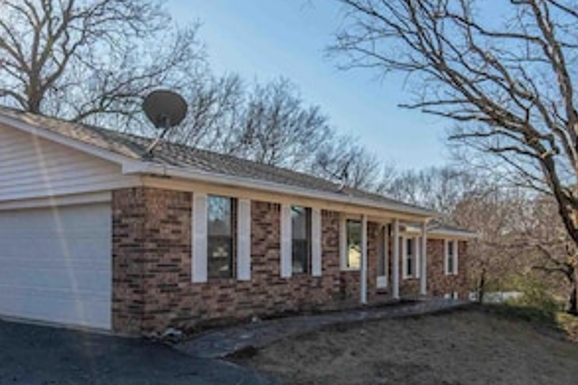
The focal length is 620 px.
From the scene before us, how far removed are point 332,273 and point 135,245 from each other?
565cm

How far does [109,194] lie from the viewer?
373 inches

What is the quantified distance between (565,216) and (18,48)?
1962 centimetres

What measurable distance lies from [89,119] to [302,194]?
48.0ft

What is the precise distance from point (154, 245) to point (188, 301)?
1.15m

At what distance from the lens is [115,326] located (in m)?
9.20

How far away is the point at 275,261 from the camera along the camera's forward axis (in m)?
11.7

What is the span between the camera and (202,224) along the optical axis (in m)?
9.98

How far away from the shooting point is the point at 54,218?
10.3 m

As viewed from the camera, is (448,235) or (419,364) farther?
(448,235)

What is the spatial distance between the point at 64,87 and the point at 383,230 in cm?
1434

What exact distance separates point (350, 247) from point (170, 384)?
836 cm

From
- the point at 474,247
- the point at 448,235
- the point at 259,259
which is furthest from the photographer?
the point at 474,247

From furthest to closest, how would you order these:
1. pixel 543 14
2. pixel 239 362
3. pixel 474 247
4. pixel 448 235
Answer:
pixel 474 247 > pixel 448 235 > pixel 543 14 > pixel 239 362

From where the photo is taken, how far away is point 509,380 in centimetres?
883

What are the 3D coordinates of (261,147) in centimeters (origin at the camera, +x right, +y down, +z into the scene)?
(-158, -232, 3334)

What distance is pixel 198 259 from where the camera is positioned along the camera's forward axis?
32.3 feet

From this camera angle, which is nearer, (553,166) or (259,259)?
(259,259)

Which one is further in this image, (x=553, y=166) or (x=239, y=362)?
(x=553, y=166)

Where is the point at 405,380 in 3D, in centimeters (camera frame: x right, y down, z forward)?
(147, 242, 797)

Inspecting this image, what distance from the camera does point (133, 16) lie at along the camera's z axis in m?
23.6

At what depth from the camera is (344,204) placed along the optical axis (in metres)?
13.8

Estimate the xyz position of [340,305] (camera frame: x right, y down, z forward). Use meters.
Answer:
(1.09, 2.50, 13.70)
